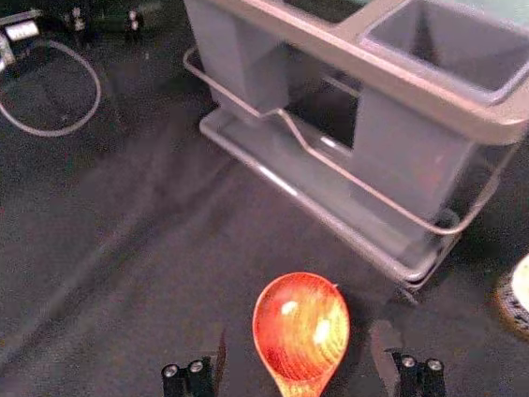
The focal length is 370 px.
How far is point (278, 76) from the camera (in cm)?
28.4
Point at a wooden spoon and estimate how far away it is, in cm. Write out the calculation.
Location: (300, 314)
Opposite edges: (255, 341), (347, 341)
Span in the image = 347 - 255 = 92 px
True span ≈ 5.7 cm
Depth = focal length · true span / span in the image = 370 · 5.7 / 92 = 22.9 cm
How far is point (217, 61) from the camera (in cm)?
27.5
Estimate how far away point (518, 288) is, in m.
0.213
